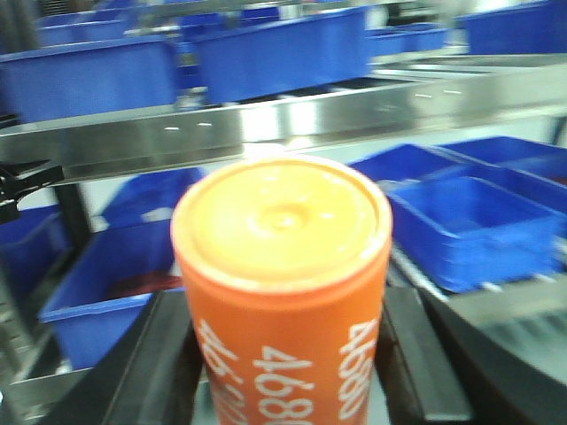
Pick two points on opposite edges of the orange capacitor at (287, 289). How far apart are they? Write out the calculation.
Physical span ≈ 3.9 cm
Endpoints: (186, 289), (384, 289)
Apparent span = 384 − 186 = 198 px
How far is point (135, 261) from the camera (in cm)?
146.0
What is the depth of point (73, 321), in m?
1.04
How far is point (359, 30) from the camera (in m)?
1.09
